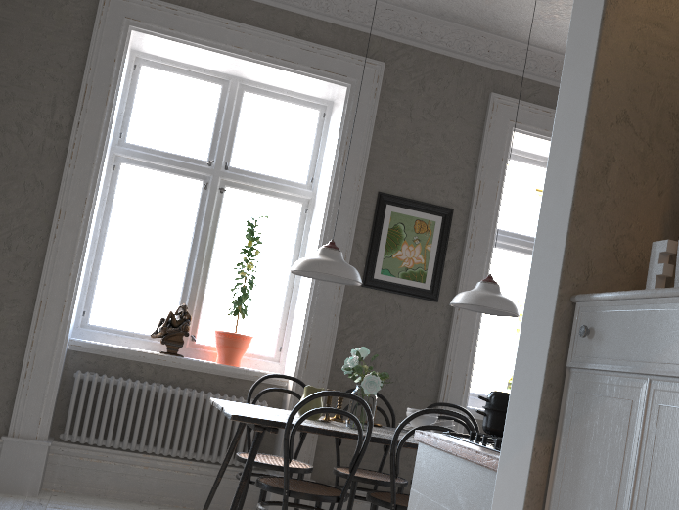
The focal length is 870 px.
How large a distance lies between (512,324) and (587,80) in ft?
26.3

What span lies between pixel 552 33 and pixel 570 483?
13.5ft

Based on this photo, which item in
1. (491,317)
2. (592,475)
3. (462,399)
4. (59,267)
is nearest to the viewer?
(592,475)

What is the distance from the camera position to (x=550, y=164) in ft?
7.46

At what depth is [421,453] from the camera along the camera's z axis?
2880 millimetres

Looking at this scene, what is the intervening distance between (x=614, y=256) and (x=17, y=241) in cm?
382

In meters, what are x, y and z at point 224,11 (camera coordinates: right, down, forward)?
(-0.70, -1.49, 5.40)

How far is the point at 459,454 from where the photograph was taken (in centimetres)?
255

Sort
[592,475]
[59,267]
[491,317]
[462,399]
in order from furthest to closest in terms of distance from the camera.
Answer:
1. [491,317]
2. [462,399]
3. [59,267]
4. [592,475]

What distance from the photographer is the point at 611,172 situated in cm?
214

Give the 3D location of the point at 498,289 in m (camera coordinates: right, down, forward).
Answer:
(0.85, 0.18, 4.63)

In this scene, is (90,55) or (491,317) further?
(491,317)

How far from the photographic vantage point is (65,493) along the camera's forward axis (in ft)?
16.7

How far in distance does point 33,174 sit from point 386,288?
2.21 m

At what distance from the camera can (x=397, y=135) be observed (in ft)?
18.4

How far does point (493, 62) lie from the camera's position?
5808 millimetres

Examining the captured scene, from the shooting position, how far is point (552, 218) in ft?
7.21

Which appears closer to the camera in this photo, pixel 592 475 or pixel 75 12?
pixel 592 475

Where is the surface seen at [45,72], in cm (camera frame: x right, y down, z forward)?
(-170, -105, 511)

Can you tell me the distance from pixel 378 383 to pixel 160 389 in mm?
1642

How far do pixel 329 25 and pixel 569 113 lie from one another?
3556 mm

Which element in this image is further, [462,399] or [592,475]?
[462,399]

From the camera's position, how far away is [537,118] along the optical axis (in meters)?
5.83
